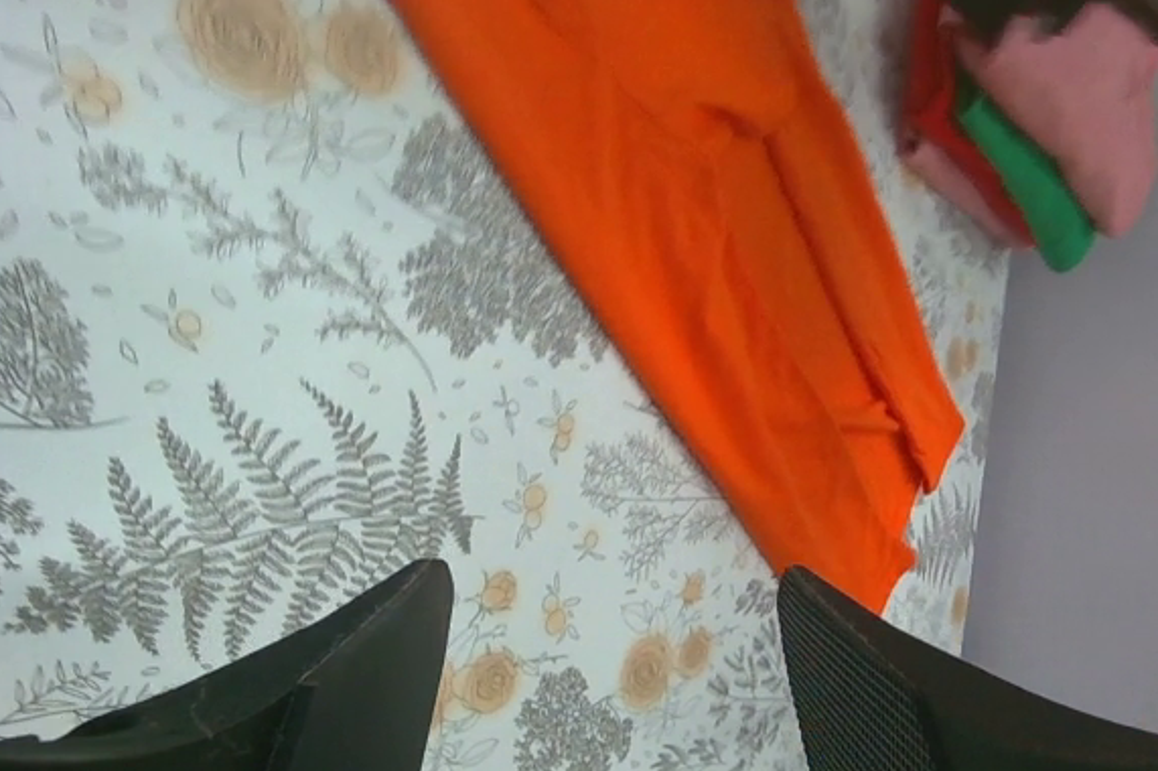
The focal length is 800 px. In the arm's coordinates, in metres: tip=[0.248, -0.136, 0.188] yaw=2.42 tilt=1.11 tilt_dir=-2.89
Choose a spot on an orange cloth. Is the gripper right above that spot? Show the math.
Orange cloth: pixel (664, 128)
Where the gripper would land: (235, 520)
Gap right in the picture ≈ 0.187 m
Gap up in the picture ≈ 0.173 m
Picture right, in the arm's axes = (cos(yaw), sin(yaw)) = (cos(2.42), sin(2.42)) = (-0.751, 0.661)
Picture up, in the arm's axes = (-sin(yaw), cos(yaw)) = (-0.661, -0.751)
Move = gap right × picture right + gap up × picture up = 0.187 × (-0.751, 0.661) + 0.173 × (-0.661, -0.751) = (-0.255, -0.006) m
New position = tip + move = (0.248, -0.136) + (-0.255, -0.006) = (-0.007, -0.142) m
Length of the move = √((-0.255)² + (-0.006)²) = 0.255 m
Lined up (within 0.02 m)? 0.255 ≥ 0.02, so no
